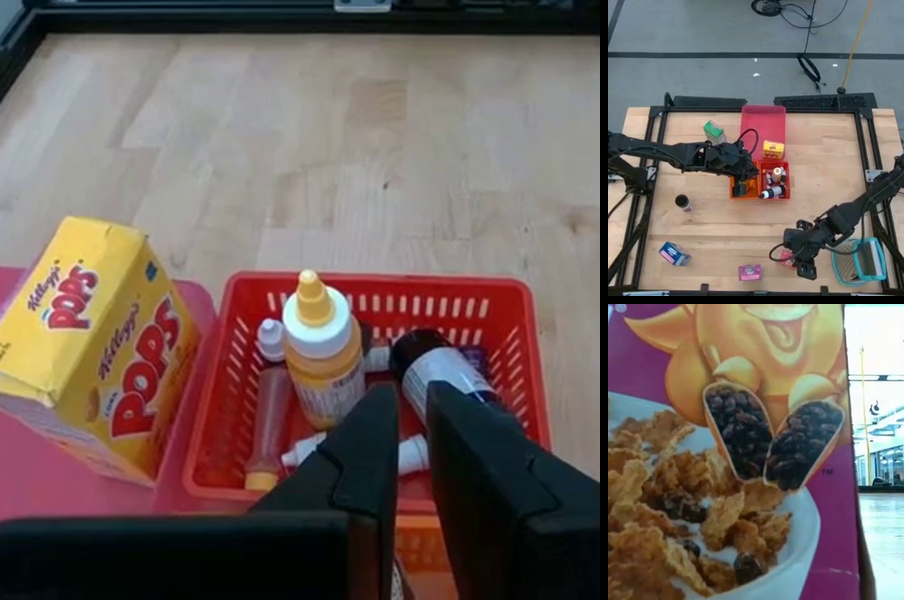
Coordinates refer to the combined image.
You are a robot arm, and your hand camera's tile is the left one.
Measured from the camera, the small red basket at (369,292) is 27.4 cm away.
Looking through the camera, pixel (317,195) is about 38.2 cm away.
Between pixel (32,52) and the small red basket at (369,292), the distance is 43.2 cm.
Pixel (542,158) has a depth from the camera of 37.5 cm.
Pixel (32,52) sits 51.9 cm from the camera.
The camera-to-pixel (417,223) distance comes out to 35.7 cm.
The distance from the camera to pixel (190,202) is 39.3 cm.
